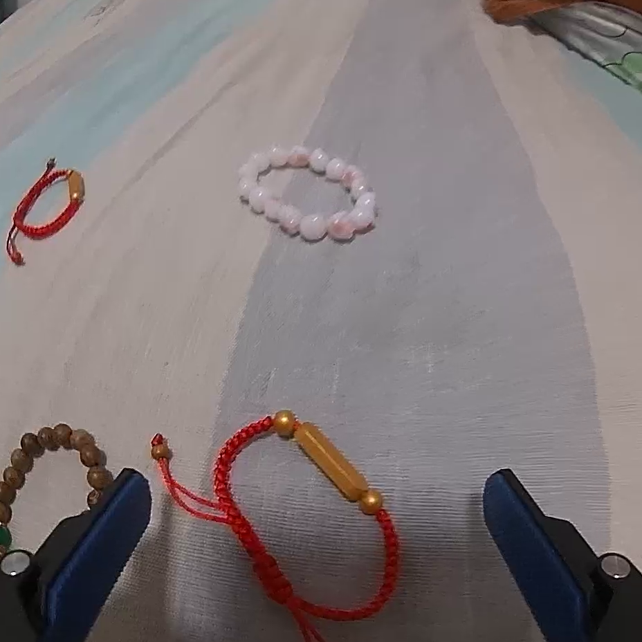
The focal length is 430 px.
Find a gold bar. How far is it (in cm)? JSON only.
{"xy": [311, 440], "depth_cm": 13.6}
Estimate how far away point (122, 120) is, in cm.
27.4
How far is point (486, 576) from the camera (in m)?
0.118
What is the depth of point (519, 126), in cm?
26.8
